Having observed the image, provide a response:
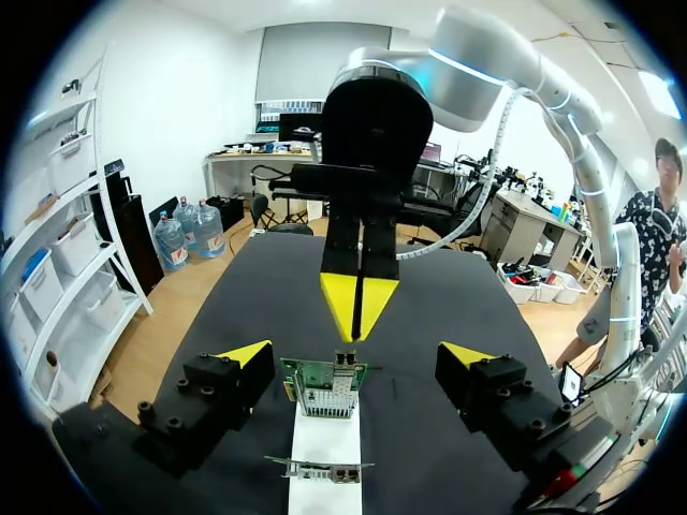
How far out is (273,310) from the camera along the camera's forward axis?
1.240 ft

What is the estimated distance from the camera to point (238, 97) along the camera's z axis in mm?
2096

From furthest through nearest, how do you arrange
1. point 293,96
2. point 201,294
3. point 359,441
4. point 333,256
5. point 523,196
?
1. point 293,96
2. point 523,196
3. point 201,294
4. point 359,441
5. point 333,256

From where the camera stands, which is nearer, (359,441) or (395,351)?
(359,441)

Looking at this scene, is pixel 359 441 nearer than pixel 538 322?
Yes

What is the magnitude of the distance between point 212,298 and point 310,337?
0.705 feet

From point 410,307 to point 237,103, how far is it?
3235mm

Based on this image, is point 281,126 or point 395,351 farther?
point 281,126

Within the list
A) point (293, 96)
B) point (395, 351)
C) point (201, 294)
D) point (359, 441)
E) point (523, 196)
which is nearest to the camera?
point (359, 441)

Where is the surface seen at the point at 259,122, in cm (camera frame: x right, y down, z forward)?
(-136.8, -201.2, 259.6)

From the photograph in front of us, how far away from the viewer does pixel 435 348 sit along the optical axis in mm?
345

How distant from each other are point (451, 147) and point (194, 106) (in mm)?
3071

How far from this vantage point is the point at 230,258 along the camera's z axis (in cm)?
172.2

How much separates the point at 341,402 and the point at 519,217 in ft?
6.21

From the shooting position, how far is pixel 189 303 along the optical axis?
123.9cm

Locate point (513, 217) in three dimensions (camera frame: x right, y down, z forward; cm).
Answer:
(130.5, -37.0, 149.0)

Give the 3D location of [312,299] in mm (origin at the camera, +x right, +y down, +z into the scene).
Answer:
(-77, 70, 414)

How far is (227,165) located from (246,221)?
96.7 centimetres

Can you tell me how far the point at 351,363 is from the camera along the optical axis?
0.15 metres

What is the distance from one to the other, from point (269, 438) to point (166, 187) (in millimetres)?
2406

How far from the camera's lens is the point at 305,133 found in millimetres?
184

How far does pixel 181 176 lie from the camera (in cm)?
173.1

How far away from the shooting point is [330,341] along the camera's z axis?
0.34m
